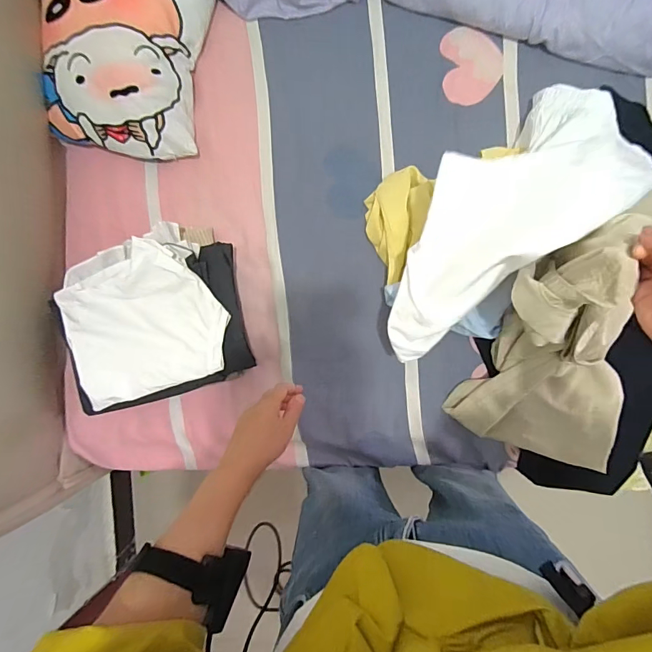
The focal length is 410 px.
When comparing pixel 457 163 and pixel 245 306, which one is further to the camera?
pixel 245 306

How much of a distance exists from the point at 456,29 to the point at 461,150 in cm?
22.9

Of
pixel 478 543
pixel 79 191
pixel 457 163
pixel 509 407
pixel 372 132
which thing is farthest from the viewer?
pixel 79 191

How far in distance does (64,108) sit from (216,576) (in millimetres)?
878

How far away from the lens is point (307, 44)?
2.597ft

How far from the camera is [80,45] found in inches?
30.47

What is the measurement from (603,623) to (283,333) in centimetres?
65.1

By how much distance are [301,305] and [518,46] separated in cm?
63.7

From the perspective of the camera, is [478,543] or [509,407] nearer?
[478,543]

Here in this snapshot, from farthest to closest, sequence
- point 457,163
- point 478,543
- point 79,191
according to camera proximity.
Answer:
point 79,191 > point 457,163 > point 478,543

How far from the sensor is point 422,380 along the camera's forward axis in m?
0.783

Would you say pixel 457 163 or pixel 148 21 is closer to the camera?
pixel 457 163

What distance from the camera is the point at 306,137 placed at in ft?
2.614

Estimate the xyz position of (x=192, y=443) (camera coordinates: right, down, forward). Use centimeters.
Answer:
(-27.4, 24.0, 89.6)

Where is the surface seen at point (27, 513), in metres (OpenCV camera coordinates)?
(-0.543, 0.341, 0.819)

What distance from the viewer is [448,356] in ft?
2.539

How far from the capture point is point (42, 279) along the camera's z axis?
87.5cm

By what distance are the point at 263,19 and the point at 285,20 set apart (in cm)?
4.5

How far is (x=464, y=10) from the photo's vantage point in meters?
0.704

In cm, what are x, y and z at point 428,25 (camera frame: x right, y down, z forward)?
(19.6, -57.6, 74.8)

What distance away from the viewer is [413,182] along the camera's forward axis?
733mm

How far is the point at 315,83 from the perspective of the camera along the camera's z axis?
0.792m

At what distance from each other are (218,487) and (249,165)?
625mm
